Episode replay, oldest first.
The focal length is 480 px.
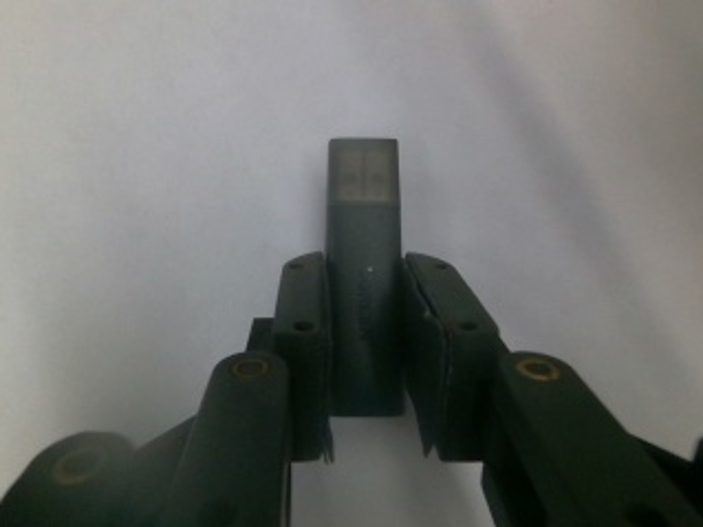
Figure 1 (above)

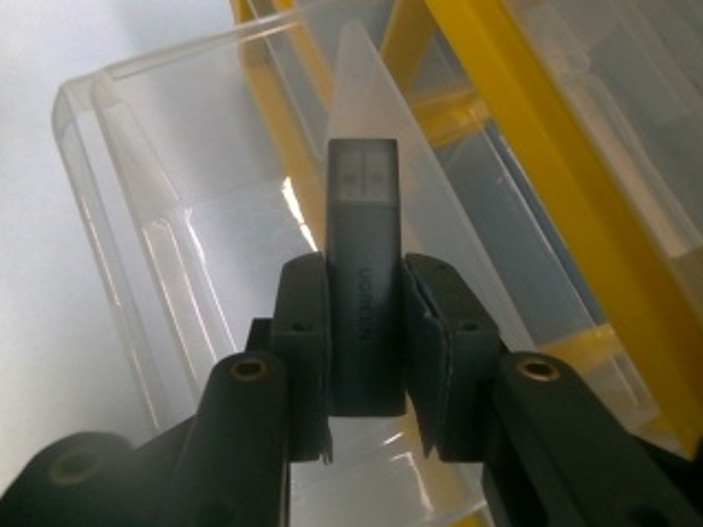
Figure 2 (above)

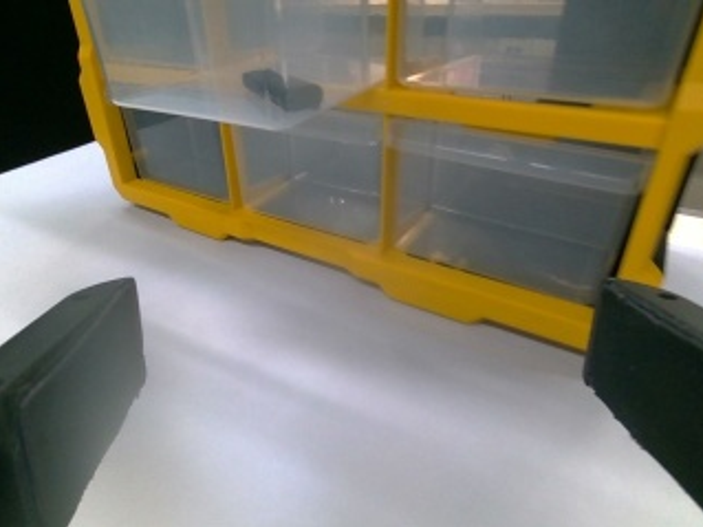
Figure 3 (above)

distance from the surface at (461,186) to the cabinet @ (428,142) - 3.0 cm
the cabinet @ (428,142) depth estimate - 23.6 cm
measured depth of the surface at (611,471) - 19.3 cm
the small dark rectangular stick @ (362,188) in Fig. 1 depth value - 9.0 cm
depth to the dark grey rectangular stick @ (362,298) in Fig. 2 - 10.1 cm
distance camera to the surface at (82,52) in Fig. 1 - 13.5 cm
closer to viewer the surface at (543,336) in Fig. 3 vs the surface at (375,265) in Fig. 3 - The surface at (543,336) in Fig. 3
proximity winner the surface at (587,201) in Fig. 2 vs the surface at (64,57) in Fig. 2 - The surface at (587,201) in Fig. 2
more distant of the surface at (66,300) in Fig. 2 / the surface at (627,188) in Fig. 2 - The surface at (66,300) in Fig. 2
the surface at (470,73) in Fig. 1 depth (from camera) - 13.4 cm
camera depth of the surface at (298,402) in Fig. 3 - 22.3 cm
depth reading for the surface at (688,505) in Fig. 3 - 18.2 cm
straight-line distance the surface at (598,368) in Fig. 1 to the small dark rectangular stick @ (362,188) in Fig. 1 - 7.5 cm
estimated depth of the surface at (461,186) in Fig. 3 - 24.9 cm
